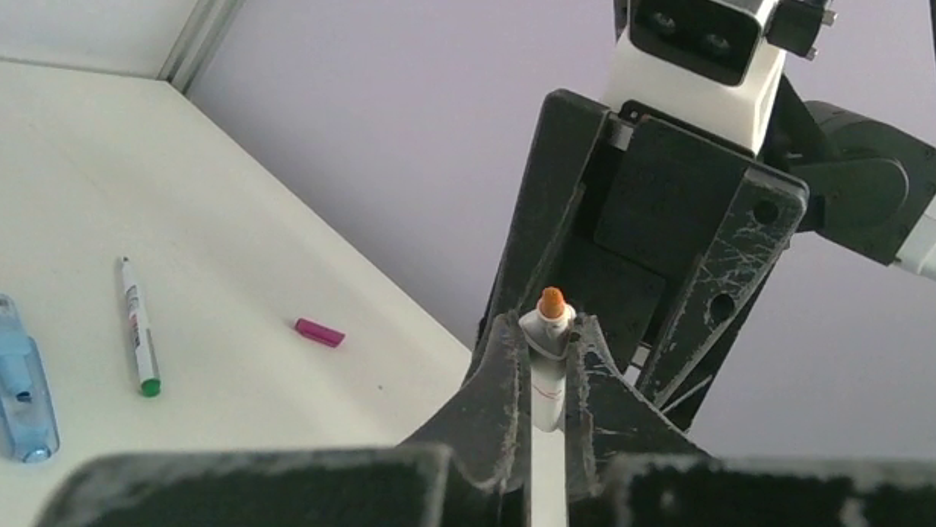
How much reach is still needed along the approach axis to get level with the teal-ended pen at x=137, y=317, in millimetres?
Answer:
167 mm
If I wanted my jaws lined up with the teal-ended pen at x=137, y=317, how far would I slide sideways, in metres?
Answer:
Left 0.285 m
